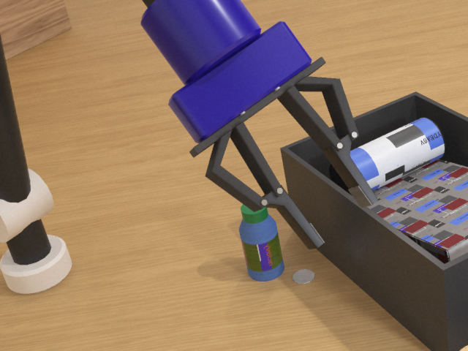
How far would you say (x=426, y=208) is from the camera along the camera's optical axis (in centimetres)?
87.4

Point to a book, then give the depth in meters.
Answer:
[429,208], 0.873 meters

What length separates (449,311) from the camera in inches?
29.86

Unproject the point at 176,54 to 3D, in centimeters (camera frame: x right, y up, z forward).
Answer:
(-4.2, 9.0, 60.3)

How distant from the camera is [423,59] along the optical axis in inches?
54.64

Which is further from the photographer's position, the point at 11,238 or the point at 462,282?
the point at 11,238

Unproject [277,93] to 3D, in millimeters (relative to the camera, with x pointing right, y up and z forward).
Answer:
(33, 62, 622)

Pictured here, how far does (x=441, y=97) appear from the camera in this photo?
1262mm

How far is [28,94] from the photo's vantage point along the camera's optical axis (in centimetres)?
157.1

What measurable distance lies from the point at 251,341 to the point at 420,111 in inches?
14.65

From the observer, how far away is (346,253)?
0.913 m

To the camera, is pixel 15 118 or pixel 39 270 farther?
pixel 39 270

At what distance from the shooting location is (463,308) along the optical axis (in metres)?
0.767

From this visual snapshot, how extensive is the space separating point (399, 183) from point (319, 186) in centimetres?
10.6

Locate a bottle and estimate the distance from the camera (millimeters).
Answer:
[261, 245], 929 millimeters

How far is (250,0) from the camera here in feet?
5.915

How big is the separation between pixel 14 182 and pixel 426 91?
0.671 meters

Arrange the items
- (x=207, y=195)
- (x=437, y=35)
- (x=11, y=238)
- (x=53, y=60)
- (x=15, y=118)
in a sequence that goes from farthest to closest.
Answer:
(x=53, y=60), (x=437, y=35), (x=207, y=195), (x=11, y=238), (x=15, y=118)

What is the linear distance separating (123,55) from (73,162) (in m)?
0.426
